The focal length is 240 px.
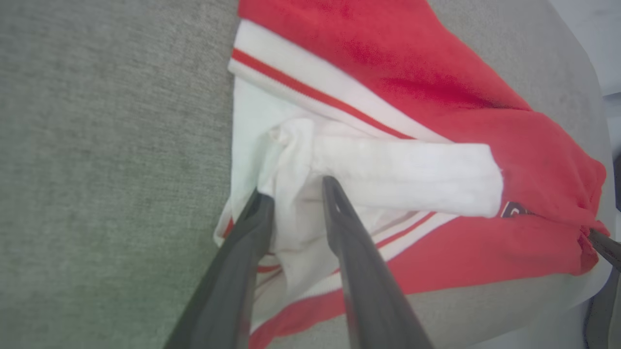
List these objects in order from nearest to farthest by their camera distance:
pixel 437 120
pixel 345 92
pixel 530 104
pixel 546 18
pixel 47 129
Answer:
1. pixel 47 129
2. pixel 345 92
3. pixel 437 120
4. pixel 530 104
5. pixel 546 18

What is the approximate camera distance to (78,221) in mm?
83

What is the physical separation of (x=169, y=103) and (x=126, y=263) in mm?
66

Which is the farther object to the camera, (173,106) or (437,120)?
(437,120)

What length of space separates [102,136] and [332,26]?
10.7 centimetres

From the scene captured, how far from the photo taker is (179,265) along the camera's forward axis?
9.9 cm

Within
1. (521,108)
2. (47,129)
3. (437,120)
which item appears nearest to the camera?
(47,129)

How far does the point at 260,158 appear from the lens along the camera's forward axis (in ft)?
0.344

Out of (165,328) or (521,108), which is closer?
(165,328)

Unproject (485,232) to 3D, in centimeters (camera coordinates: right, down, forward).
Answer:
(13.6, 5.1, 17.8)

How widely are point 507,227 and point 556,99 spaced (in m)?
0.177

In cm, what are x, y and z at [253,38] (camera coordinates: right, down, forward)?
(-2.5, -5.8, 10.7)

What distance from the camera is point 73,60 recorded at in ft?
0.271

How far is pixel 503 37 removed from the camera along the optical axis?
210 millimetres

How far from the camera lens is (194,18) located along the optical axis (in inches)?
3.96

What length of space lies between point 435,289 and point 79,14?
254 mm

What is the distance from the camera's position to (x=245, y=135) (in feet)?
0.354

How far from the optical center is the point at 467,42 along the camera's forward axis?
182mm

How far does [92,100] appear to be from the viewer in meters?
0.085

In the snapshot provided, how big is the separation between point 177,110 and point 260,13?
57 millimetres

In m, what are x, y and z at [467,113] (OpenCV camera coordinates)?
(0.111, -0.037, 0.163)

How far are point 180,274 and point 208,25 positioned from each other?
0.109 m

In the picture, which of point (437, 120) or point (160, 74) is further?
point (437, 120)
